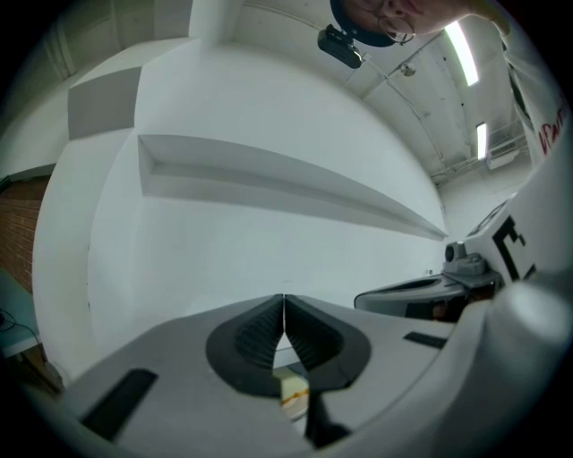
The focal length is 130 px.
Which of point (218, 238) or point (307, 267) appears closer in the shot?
point (218, 238)

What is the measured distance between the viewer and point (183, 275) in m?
0.38

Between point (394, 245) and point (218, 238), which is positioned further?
point (394, 245)

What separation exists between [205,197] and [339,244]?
0.65m

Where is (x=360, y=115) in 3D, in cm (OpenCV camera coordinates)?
(68.7, -106.3, 94.1)

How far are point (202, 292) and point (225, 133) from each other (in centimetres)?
55.0

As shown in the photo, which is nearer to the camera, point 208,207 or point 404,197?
point 208,207

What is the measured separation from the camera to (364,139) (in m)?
0.79

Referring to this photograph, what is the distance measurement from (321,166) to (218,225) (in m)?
0.47

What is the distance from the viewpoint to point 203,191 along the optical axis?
0.47 m

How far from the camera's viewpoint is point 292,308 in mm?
95

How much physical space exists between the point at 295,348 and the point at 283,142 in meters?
0.57

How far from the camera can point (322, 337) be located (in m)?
0.06

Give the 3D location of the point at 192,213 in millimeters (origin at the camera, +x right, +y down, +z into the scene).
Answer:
(-347, -60, 440)

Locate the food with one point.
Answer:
[291, 391]

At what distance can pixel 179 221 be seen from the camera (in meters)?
0.41

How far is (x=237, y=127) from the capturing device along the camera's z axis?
40.3 cm

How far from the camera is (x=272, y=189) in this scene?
591 millimetres
